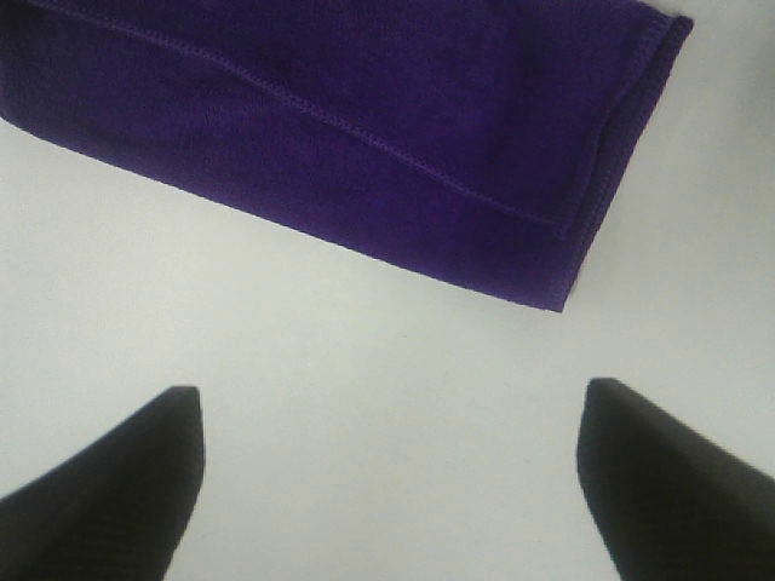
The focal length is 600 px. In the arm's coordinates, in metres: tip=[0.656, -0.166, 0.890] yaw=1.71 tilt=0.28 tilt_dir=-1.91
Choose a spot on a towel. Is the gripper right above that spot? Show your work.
Towel: pixel (365, 134)
Where the gripper would land: (464, 269)
Error right in the image ≈ -0.042 m
Error up in the image ≈ 0.054 m
Image right, in the arm's axes = (cos(yaw), sin(yaw)) = (cos(1.71), sin(1.71)) = (-0.139, 0.990)
Image up, in the arm's axes = (-sin(yaw), cos(yaw)) = (-0.990, -0.139)
Move = error right × image right + error up × image up = -0.042 × (-0.139, 0.990) + 0.054 × (-0.990, -0.139) = (-0.048, -0.049) m
New position = tip + move = (0.656, -0.166) + (-0.048, -0.049) = (0.608, -0.215) m
Distance to move = √((-0.048)² + (-0.049)²) = 0.069 m
Lined up (within 0.02 m)? 0.069 ≥ 0.02, so no
